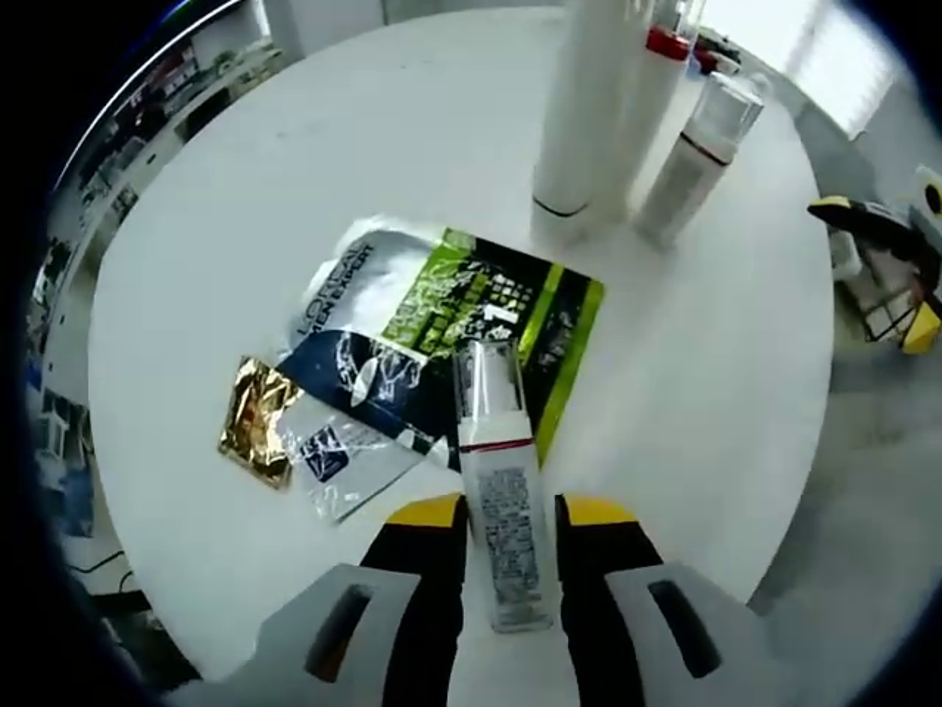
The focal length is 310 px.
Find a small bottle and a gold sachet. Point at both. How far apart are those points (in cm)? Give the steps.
Small bottle: at (495, 433), depth ≈ 10.9 cm
Gold sachet: at (262, 394), depth ≈ 13.7 cm
Difference in the image plane ≈ 13.3 cm
Depth difference = 13.7 − 10.9 = 2.8 cm
Distance = √(difference in the image plane² + depth difference²) = √(13.3² + 2.8²) = 13.6 cm
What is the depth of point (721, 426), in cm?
14.4
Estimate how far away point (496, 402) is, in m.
0.11
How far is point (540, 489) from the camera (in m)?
0.11
